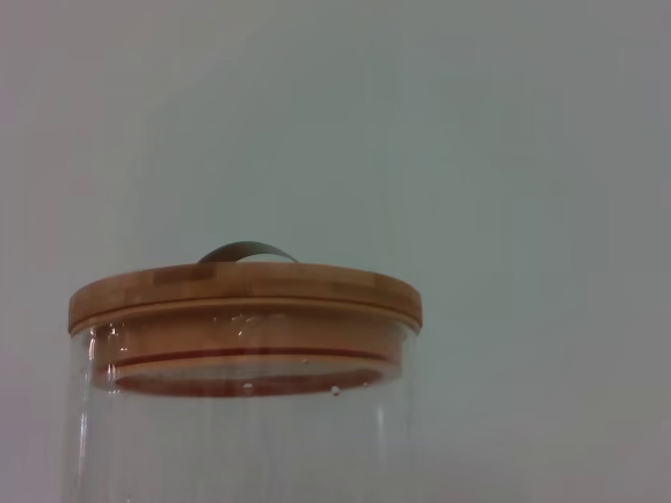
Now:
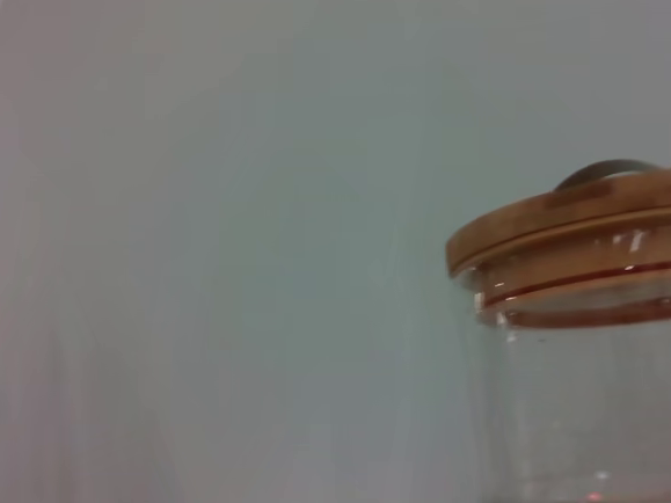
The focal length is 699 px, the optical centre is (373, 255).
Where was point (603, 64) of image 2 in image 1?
[292, 144]
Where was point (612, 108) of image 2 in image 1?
[295, 186]
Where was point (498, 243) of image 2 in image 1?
[110, 311]
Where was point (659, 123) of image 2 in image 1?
[331, 208]
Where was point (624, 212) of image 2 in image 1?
[224, 297]
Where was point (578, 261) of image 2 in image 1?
[181, 338]
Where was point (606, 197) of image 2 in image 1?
[210, 281]
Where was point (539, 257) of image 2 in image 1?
[146, 330]
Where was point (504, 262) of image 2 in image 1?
[115, 330]
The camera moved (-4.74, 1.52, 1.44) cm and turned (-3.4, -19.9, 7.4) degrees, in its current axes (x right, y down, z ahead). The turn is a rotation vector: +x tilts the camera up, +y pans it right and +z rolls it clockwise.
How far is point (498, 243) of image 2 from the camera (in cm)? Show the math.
Match in image 1: (110, 311)
Lens distortion: small
Corrected for the turn = (110, 311) rotated by (3.4, 19.9, -7.4) degrees = (370, 283)
Parallax in x = 370 - 498 = -128 px
Pixels from centre = 370 - 373 = -3 px
Depth = (focal length * move right - pixels from centre * move ahead) / parallax = (699 * (-4.74) - (-3) * 1.44) / (-128) = (-3313.26 - (-4.32)) / (-128) = -3308.94 / (-128) = 25.9 cm
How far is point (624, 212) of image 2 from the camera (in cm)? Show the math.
Match in image 1: (224, 297)
Lens distortion: small
Corrected for the turn = (224, 297) rotated by (3.4, 19.9, -7.4) degrees = (473, 258)
Parallax in x = 473 - 624 = -151 px
Pixels from centre = 473 - 373 = 100 px
Depth = (focal length * move right - pixels from centre * move ahead) / parallax = (699 * (-4.74) - 100 * 1.44) / (-151) = (-3313.26 - 144) / (-151) = -3457.26 / (-151) = 22.9 cm
